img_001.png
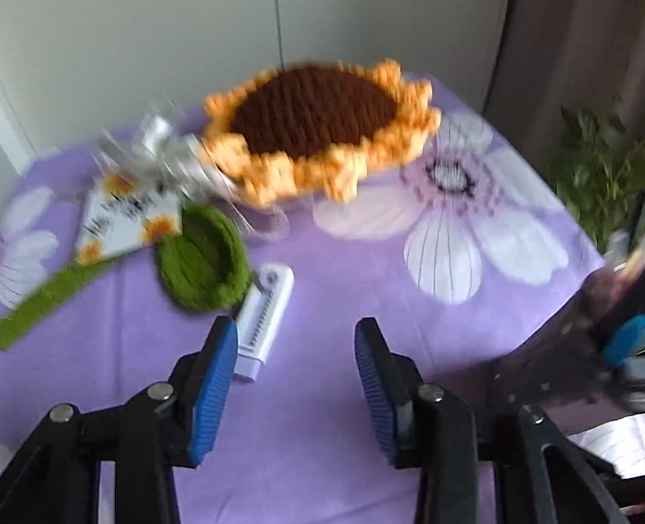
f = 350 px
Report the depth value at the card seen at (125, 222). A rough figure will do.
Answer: About 9 inches.
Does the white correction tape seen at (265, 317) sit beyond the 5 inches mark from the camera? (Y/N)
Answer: Y
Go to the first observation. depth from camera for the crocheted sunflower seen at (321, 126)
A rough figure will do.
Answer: 9 inches.
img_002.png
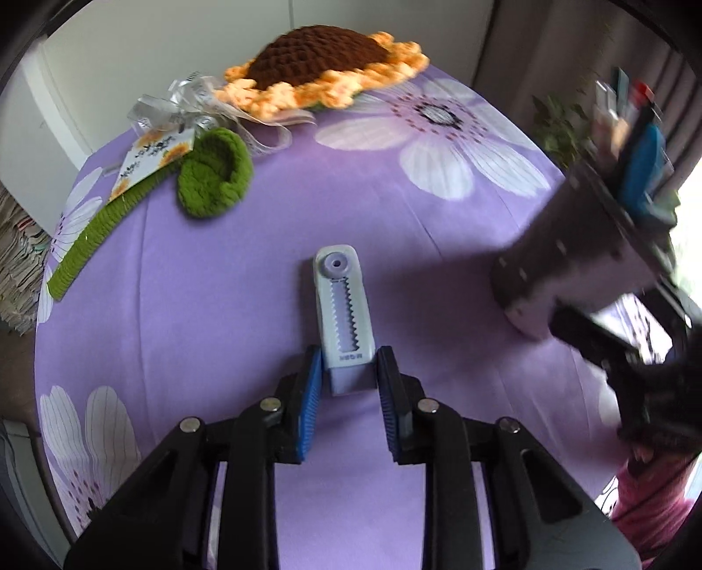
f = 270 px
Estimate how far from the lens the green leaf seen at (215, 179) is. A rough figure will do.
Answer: It's about 6 inches away.
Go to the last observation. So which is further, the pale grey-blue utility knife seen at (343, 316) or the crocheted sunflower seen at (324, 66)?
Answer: The crocheted sunflower, by depth.
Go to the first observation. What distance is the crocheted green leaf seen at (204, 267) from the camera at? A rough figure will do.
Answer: It's 9 inches away.
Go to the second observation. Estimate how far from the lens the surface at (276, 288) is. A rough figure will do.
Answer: Roughly 6 inches.
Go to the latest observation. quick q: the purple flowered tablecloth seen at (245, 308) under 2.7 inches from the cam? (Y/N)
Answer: N
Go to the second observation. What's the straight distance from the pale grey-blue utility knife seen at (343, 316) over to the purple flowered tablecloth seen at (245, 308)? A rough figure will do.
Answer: Around 2 inches.
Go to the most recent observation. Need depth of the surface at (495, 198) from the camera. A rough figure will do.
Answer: Roughly 7 inches.
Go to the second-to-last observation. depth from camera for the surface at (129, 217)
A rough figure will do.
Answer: 9 inches.
